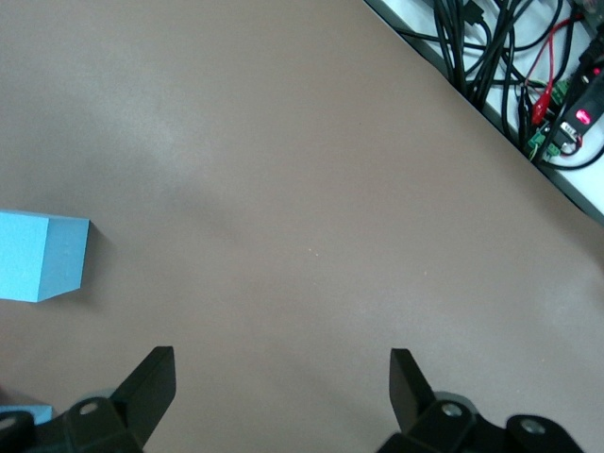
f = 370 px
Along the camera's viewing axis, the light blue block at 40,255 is 25.3cm out.
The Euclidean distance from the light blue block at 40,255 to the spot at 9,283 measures 2.7cm.
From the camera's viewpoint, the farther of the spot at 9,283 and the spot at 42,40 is the spot at 42,40.
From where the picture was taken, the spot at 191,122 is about 32.1cm away.
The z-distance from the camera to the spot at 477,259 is 35.5cm.
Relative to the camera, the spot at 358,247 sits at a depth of 34.0cm.
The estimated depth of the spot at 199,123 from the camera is 32.2cm.
